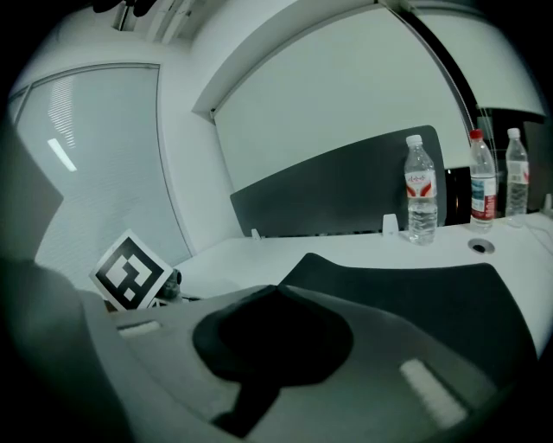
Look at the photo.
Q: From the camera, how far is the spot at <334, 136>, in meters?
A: 0.445 meters.
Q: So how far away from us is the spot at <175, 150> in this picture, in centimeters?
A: 65.8 centimeters.
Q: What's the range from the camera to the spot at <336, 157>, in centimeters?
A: 31.2 centimeters.
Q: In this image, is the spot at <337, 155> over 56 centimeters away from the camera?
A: No.
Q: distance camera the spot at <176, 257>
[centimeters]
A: 64.8 centimeters.
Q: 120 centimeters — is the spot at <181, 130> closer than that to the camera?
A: Yes.
